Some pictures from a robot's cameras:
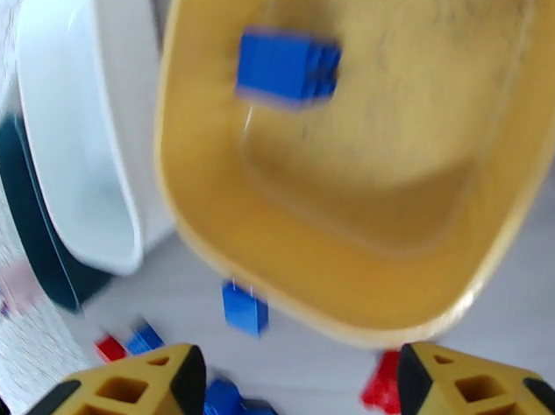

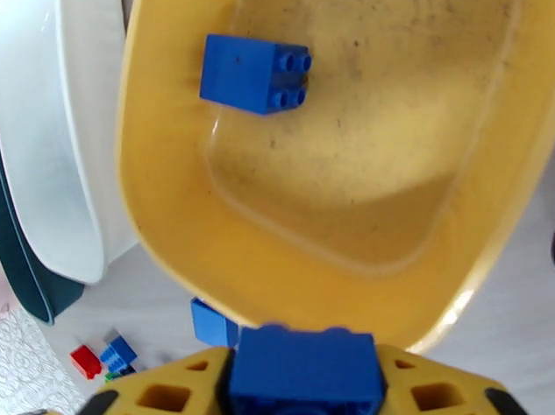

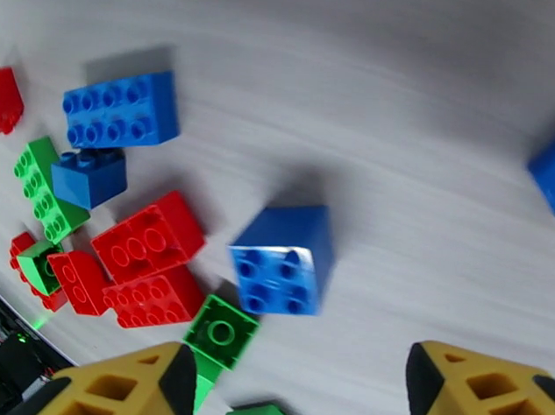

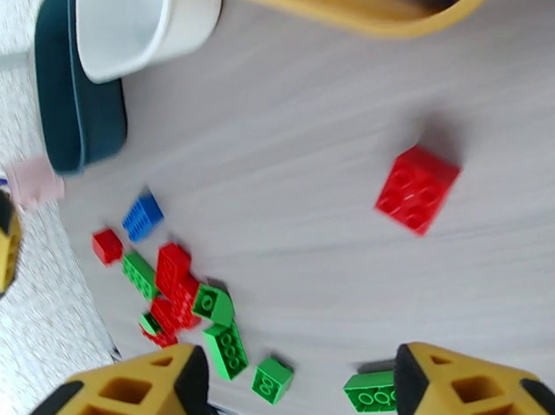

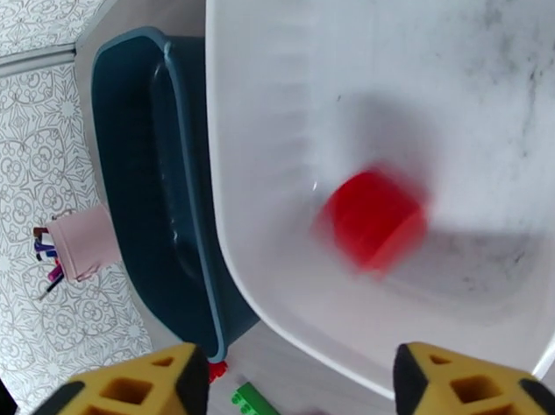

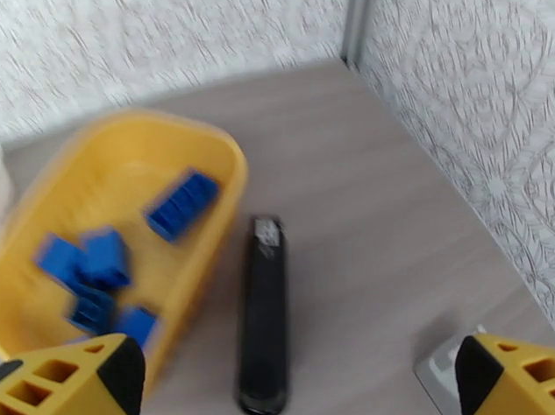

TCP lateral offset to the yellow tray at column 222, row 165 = Left 2.9 in
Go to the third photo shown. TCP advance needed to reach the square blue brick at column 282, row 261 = 1.7 in
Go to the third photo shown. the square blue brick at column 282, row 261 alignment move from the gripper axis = Left 0.4 in / up 0.0 in
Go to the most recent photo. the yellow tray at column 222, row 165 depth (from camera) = 12.1 in
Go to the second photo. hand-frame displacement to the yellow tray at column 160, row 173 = Left 3.0 in / up 0.2 in / forward 4.0 in
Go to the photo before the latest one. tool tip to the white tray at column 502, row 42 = 5.3 in
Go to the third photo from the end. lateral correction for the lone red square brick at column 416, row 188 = Right 2.0 in
